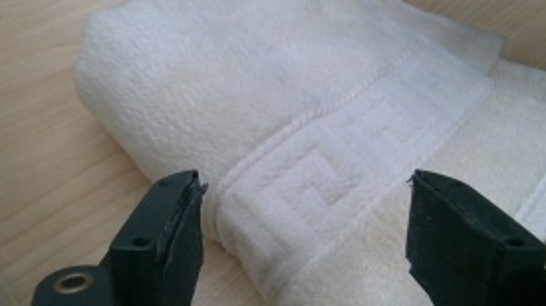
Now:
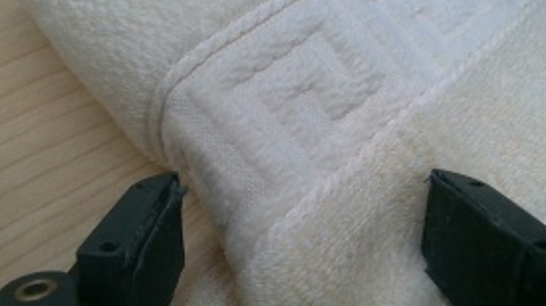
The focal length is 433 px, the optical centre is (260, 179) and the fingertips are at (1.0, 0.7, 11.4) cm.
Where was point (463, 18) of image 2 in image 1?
[414, 131]
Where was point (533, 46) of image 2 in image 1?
[464, 149]
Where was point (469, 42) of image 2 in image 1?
[419, 149]
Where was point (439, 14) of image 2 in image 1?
[397, 130]
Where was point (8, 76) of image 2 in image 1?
[93, 177]
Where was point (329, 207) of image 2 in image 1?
[329, 264]
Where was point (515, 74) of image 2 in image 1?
[451, 169]
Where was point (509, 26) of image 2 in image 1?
[447, 135]
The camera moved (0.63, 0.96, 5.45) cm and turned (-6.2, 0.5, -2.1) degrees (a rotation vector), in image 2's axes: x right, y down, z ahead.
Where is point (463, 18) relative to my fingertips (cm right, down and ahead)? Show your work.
Match in image 1: (414, 131)
Lens distortion: small
Without the rotation = (414, 131) rotated by (6.2, -0.5, 2.1) degrees = (415, 89)
Parallax in y = 89 - 18 = 71 px
Pixels from centre = 89 - 179 = -90 px
Depth = (focal length · move down - pixels from centre · move ahead) / parallax = (433 · 0.96 - (-90) · 5.45) / 71 = (415.68 - (-490.5)) / 71 = 906.18 / 71 = 12.8 cm
Right of the camera = (x - centre x) · depth / focal length = (463 - 260) · 12.8 / 433 = 6.0 cm
Down from the camera = (y - centre y) · depth / focal length = (18 - 179) · 12.8 / 433 = -4.8 cm
From the fingertips = (right, down, depth) - fingertips = (6.0, -4.8, 12.8) - (1.0, 0.7, 11.4) = (5.0, -5.5, 1.4) cm
Is that point where the fingertips would close? no
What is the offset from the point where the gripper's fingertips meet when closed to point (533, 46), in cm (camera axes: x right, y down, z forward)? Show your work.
Match in image 1: (464, 149)
Lens distortion: small
Without the rotation = (464, 149) rotated by (6.2, -0.5, 2.1) degrees = (464, 109)
Parallax in x = 464 - 533 = -69 px
Pixels from centre = 464 - 260 = 204 px
Depth = (focal length · move right - pixels from centre · move ahead) / parallax = (433 · 0.63 - 204 · 5.45) / (-69) = (272.79 - 1111.8) / (-69) = -839.01 / (-69) = 12.2 cm
Right of the camera = (x - centre x) · depth / focal length = (533 - 260) · 12.2 / 433 = 7.7 cm
Down from the camera = (y - centre y) · depth / focal length = (46 - 179) · 12.2 / 433 = -3.7 cm
From the fingertips = (right, down, depth) - fingertips = (7.7, -3.7, 12.2) - (1.0, 0.7, 11.4) = (6.7, -4.4, 0.8) cm
Is that point where the fingertips would close? no
